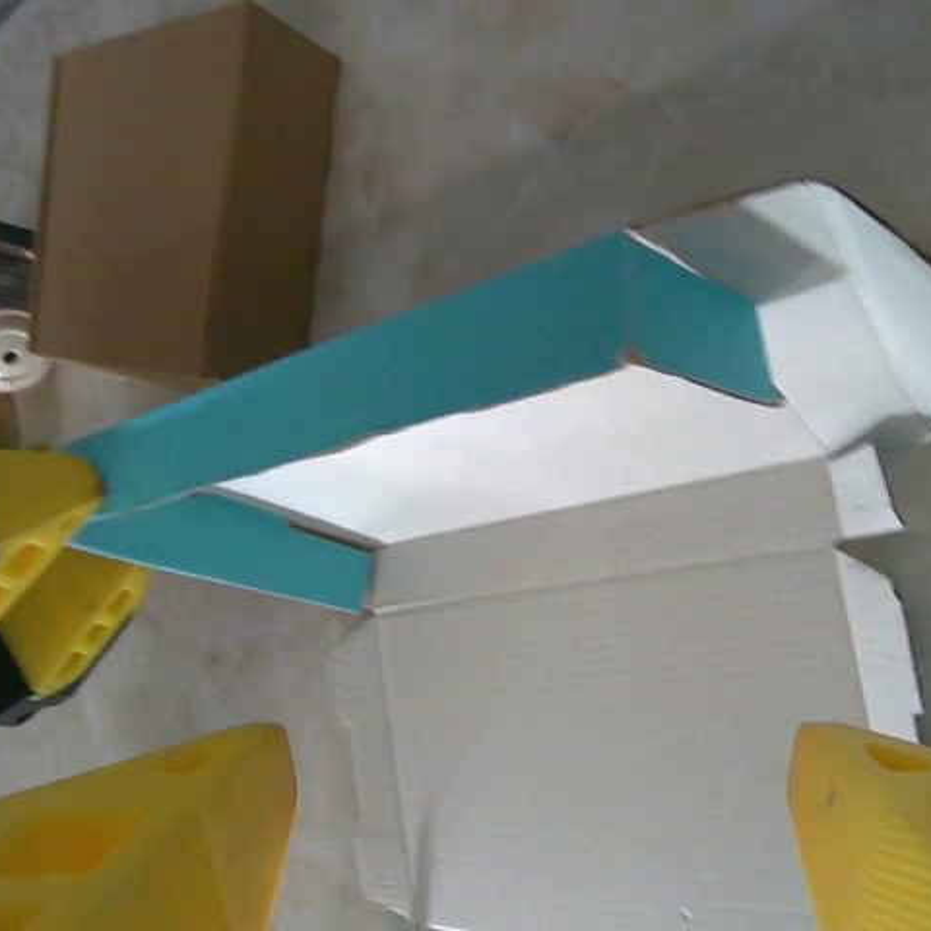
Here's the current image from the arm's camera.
[request] Is the box @ [615, 660] right of the gripper or left of it?
[reply] Right
[request] How much approach distance remains between the fingertips and the box @ [615, 660]? Roughly is fine.
[reply] 143 millimetres
